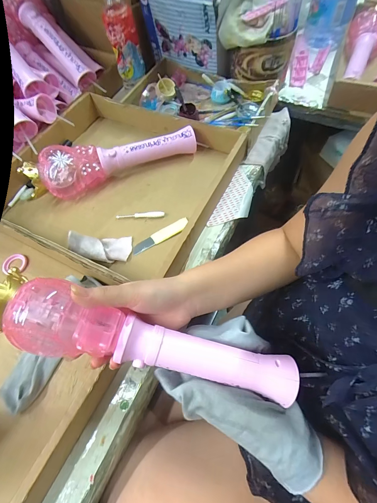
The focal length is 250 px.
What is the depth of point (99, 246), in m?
0.402
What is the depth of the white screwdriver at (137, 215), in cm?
44.6
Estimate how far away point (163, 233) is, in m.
0.420
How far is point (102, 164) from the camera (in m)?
0.441
